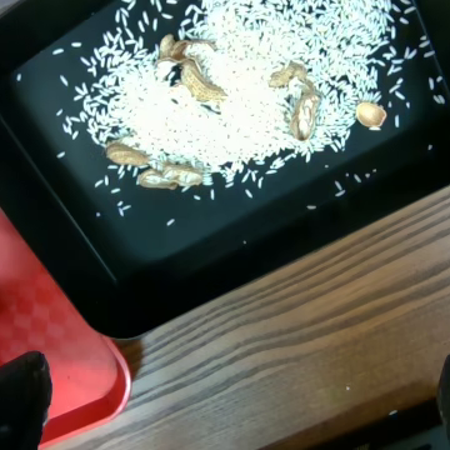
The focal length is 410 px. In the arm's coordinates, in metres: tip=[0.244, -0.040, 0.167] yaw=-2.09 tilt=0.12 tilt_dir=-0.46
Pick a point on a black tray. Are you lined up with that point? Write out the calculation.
Black tray: at (138, 269)
Going straight down, the gripper lands at: (247, 196)
Offset right in the image ~ -0.076 m
Offset up in the image ~ -0.053 m
Image right, in the arm's axes = (cos(yaw), sin(yaw)) = (cos(-2.09), sin(-2.09)) = (-0.496, -0.868)
Image up, in the arm's axes = (-sin(yaw), cos(yaw)) = (0.868, -0.496)
Move = offset right * image right + offset up * image up = -0.076 * (-0.496, -0.868) + (-0.053) * (0.868, -0.496) = (-0.008, 0.092) m
New position = tip + move = (0.244, -0.040) + (-0.008, 0.092) = (0.236, 0.052) m
Length of the move = sqrt((-0.008)**2 + 0.092**2) = 0.092 m
Lined up (within 0.02 m)? 0.092 >= 0.02, so no
